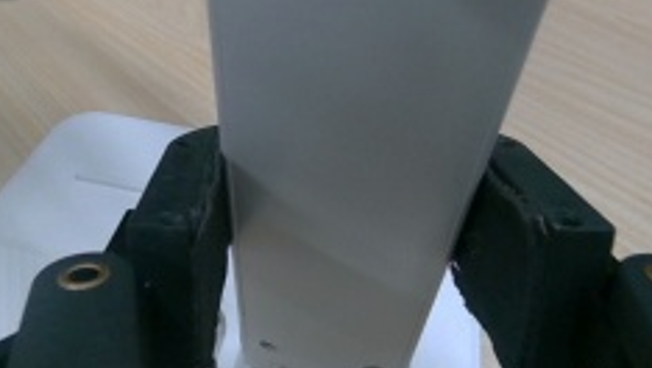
[request] Compared to the upright post at <380, 51>, how much farther from the lens is the surface at <143, 135>?
[reply] 17.9 cm.
[request] How far off is the surface at <578, 43> from the upright post at <380, 51>?
[reply] 30.4 cm.
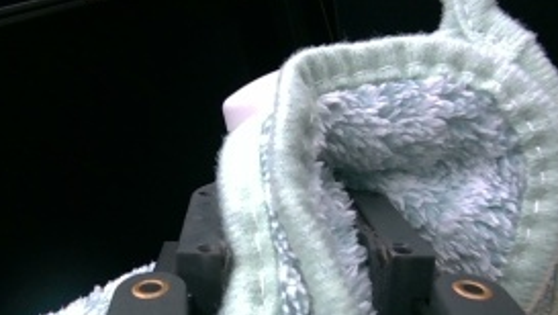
[request] Compared to the surface at <430, 193>, how much farther from the lens is the surface at <399, 9>?
[reply] 160.5 cm.
[request] How far off is the cloth at <426, 178> from the surface at <158, 187>?
[reply] 138.3 cm.
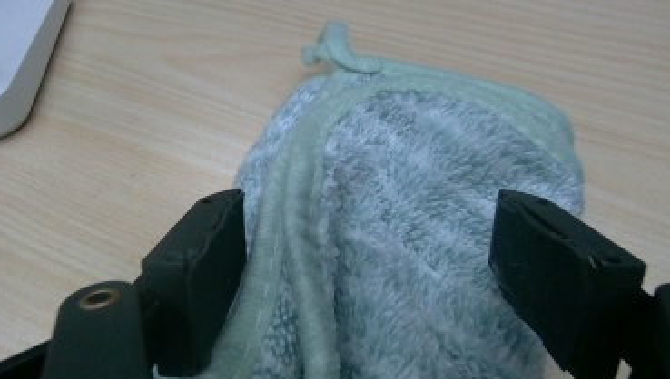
[request] Compared to the surface at <538, 294>, how much farther from the lens is the surface at <549, 153>?
[reply] 3.9 cm.
[request] How far off is the surface at <591, 46> from the light blue-green fluffy towel at <403, 243>?
[reply] 17.5 cm.
